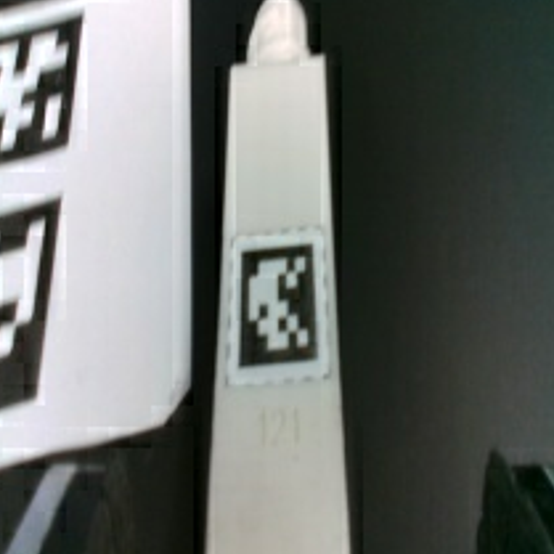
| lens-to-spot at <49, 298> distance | 15.1 centimeters |
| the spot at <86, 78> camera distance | 18.7 centimeters |
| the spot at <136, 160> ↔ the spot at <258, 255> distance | 7.9 centimeters |
